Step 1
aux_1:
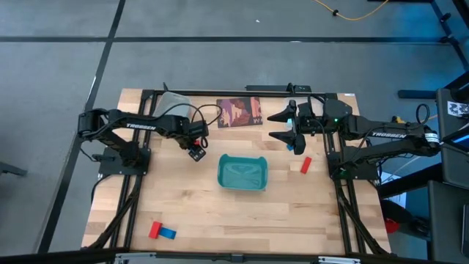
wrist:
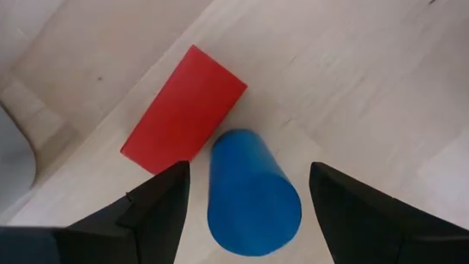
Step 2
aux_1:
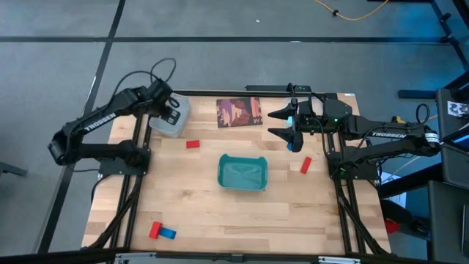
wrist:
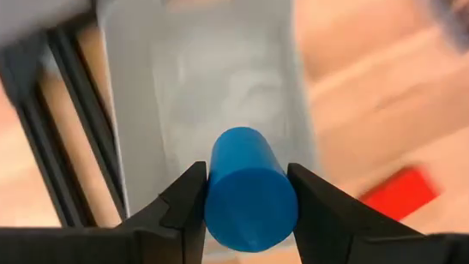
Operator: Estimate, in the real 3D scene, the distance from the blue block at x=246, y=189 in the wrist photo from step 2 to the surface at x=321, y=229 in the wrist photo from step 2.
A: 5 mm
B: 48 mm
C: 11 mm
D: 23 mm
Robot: D
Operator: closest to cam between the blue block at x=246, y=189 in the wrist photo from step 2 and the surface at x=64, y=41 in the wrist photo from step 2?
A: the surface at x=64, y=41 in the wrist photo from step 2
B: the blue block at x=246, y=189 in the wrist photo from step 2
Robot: B
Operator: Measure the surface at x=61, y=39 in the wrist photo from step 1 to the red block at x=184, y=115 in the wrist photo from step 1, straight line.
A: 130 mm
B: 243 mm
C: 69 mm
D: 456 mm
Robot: C
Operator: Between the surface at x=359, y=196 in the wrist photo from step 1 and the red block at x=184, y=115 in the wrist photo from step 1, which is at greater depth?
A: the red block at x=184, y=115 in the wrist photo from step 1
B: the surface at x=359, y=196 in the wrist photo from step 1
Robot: A
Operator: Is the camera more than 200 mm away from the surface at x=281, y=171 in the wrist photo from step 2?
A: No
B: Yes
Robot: A
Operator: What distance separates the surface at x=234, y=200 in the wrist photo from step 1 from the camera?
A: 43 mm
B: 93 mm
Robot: B
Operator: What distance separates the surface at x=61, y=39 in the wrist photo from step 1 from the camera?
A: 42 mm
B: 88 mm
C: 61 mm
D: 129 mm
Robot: D
